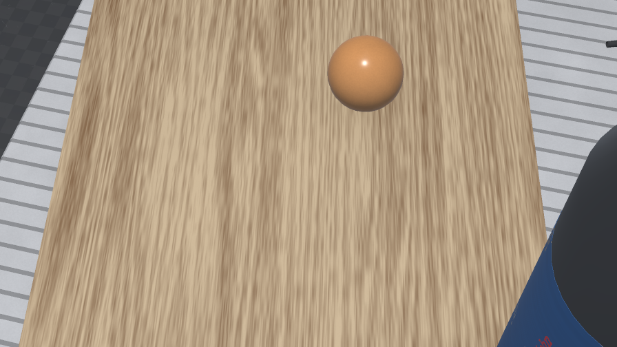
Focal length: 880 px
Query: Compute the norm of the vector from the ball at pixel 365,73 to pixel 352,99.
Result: They're about 0.7 inches apart.
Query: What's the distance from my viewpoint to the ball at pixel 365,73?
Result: That's 18.7 inches.
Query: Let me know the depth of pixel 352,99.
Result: The depth is 19.0 inches.
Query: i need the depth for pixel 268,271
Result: 17.8 inches.
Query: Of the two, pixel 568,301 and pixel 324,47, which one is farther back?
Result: It's pixel 324,47.
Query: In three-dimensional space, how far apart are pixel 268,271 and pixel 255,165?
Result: Roughly 2.6 inches in a straight line.
